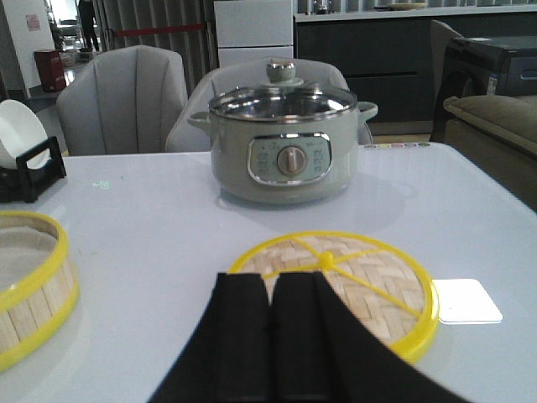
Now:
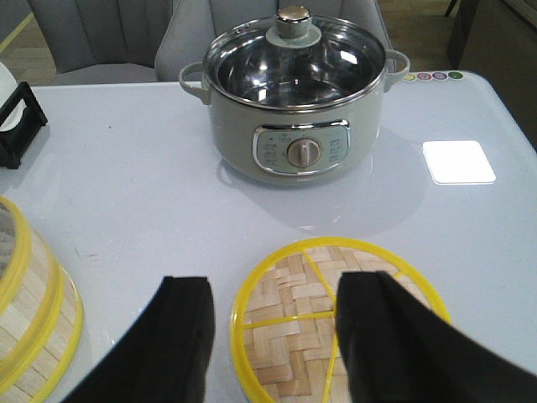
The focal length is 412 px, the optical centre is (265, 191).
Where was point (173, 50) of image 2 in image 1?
[182, 132]
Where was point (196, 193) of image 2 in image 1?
[195, 214]
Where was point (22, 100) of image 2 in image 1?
[48, 149]
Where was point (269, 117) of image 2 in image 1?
[261, 129]
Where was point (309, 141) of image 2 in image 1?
[295, 149]
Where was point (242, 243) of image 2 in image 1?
[237, 243]
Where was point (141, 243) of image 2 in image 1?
[141, 245]
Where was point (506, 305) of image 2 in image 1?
[488, 276]
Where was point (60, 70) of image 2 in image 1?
hidden
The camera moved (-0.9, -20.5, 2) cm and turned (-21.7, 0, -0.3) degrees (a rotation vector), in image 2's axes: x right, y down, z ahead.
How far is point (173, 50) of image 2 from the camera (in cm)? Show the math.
In image 1: (182, 132)
Lens distortion: small
With the camera's turn undone = (182, 132) rotated by (21.7, 0, 0.3) degrees = (171, -46)
Disparity in y = -46 − 50 = -96 px
Pixels from centre = -46 − 191 = -237 px
Depth = (focal length × move down − pixels from centre × move ahead) / disparity = (412 × (-20.5) − (-237) × 2) / (-96) = (-8446 − (-474)) / (-96) = -7972 / (-96) = 83.0 cm
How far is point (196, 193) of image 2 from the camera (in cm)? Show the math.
In image 1: (195, 214)
Lens distortion: small
With the camera's turn undone = (195, 214) rotated by (21.7, 0, 0.3) degrees = (192, 53)
Disparity in y = 53 − 193 = -140 px
Pixels from centre = 53 − 191 = -138 px
Depth = (focal length × move down − pixels from centre × move ahead) / disparity = (412 × (-20.5) − (-138) × 2) / (-140) = (-8446 − (-276)) / (-140) = -8170 / (-140) = 58.4 cm
